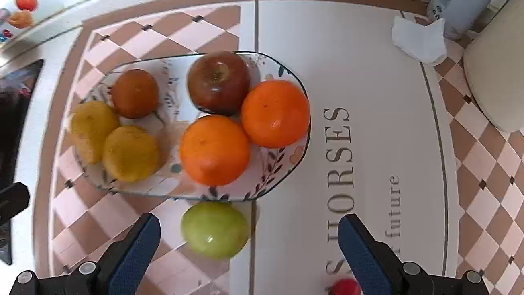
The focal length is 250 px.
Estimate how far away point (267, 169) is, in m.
0.23
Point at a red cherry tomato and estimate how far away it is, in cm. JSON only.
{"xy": [345, 291], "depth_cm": 18.7}
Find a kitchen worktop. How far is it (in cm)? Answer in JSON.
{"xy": [378, 68], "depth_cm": 26.3}
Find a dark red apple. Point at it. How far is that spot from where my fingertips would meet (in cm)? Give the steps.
Where the fingertips would meet: at (250, 217), depth ≈ 12.9 cm
Dark red apple: at (217, 81), depth ≈ 21.0 cm
Forward = object depth - fingertip depth = 21.0 - 12.9 = 8.1 cm
Right of the fingertips ≈ -2.7 cm
Down from the fingertips ≈ -9.5 cm
Straight-line distance = √(forward² + right² + down²) = √(8.1² + (-2.7)² + (-9.5)²) = 12.8 cm
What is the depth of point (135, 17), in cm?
33.1
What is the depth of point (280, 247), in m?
0.23
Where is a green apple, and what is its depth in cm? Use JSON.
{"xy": [215, 229], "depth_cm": 19.1}
